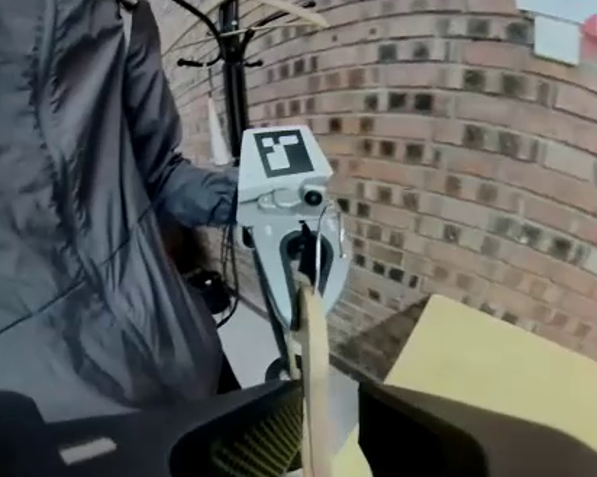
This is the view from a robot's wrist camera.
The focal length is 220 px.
Input: Compute the depth of point (257, 315) in camera coordinates.
A. 33.1 in B. 17.9 in C. 61.1 in
Output: C
Input: Does point (370, 353) appear closer to the camera than point (432, 387) in this picture?
A. No B. Yes
Output: A
Input: What's the distance to point (415, 406) from the camera position?
A. 1.1 in B. 2.1 in
Output: B
Input: Straight-line distance, point (406, 122) to point (432, 387)?
A. 22.9 in B. 56.3 in C. 88.3 in D. 35.9 in
Output: A
Input: Give me the range from the camera to point (407, 351).
A. 8.0 in B. 4.2 in C. 15.3 in
Output: C
Input: From where this photo was taken, how far away is point (487, 280)?
A. 16.8 in B. 25.3 in
Output: A
Input: Distance of point (406, 122) from the lens?
A. 9.6 in B. 18.3 in C. 5.0 in D. 2.6 in
Output: B
